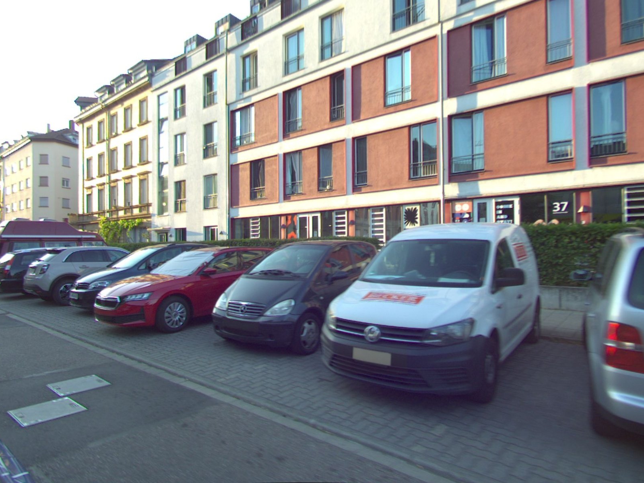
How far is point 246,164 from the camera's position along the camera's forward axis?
25400 mm

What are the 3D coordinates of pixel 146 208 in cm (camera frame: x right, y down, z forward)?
(-1492, -271, 3345)

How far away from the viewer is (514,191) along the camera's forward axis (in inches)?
609

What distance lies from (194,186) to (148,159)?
7.60m

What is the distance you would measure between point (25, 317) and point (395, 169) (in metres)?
14.9

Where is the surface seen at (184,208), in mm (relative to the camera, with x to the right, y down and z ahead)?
(-10361, -2386, 29796)

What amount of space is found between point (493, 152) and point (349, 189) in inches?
270

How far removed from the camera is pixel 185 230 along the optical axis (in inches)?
1256

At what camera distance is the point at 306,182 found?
22.1 metres

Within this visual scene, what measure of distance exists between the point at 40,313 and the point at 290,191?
52.4ft

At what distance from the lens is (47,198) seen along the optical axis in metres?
53.8

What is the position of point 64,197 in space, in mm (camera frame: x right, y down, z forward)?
(-36508, -6009, 55430)

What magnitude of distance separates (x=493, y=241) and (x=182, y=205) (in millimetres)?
28485

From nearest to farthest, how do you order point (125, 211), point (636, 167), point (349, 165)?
point (636, 167) → point (349, 165) → point (125, 211)

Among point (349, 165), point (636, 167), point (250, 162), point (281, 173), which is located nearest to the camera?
point (636, 167)

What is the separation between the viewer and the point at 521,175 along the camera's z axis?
1538 cm

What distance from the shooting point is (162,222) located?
3158 centimetres

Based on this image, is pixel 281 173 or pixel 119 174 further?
pixel 119 174

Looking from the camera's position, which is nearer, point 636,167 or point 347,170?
point 636,167

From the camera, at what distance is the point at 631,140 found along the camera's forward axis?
43.9 ft

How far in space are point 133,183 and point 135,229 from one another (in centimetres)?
404

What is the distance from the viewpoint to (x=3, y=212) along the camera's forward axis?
62885 millimetres

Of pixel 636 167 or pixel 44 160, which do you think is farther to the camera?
pixel 44 160
